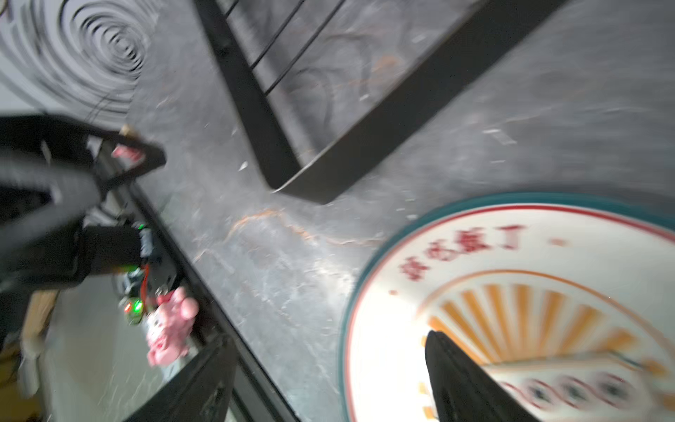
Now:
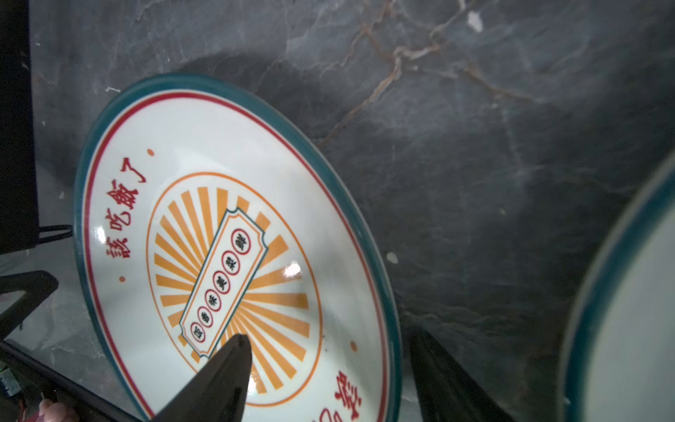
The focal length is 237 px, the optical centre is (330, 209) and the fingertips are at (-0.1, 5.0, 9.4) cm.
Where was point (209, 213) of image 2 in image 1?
[579, 335]
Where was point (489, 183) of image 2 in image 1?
out of view
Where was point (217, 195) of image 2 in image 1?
[612, 332]
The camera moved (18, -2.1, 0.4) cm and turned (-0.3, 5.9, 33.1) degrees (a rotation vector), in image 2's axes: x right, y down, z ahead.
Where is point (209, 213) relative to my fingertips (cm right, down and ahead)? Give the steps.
In image 1: (579, 335)
Lens distortion: small
Corrected for the turn = (579, 335) rotated by (0.3, -5.9, -33.1) degrees = (557, 187)
Parallax in x = 557 - 209 = 348 px
Pixels from centre = 557 - 330 = 227 px
Depth = (focal length * move right - pixels from centre * move ahead) / parallax = (237 * 18 - 227 * 0.4) / 348 = (4266 - 90.8) / 348 = 4175.2 / 348 = 12.0 cm
Right of the camera = (x - centre x) * depth / focal length = (209 - 330) * 12.0 / 237 = -6.1 cm
Down from the camera = (y - centre y) * depth / focal length = (213 - 209) * 12.0 / 237 = 0.2 cm
Offset = (right, down, depth) - fingertips = (-6.1, 0.2, 12.0) - (-0.1, 5.0, 9.4) = (-6.0, -4.8, 2.6) cm
Between the fingers? no
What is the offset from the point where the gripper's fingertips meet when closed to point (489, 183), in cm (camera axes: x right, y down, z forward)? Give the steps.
In image 1: out of view, so can't triangulate
Estimated depth ~ 7.7 cm
Right of the camera = (x - centre x) * depth / focal length = (489 - 330) * 7.7 / 237 = 5.2 cm
Down from the camera = (y - centre y) * depth / focal length = (183 - 209) * 7.7 / 237 = -0.8 cm
Offset = (right, down, depth) - fingertips = (5.2, -0.8, 7.7) - (-0.1, 5.0, 9.4) = (5.3, -5.8, -1.7) cm
Between the fingers? no
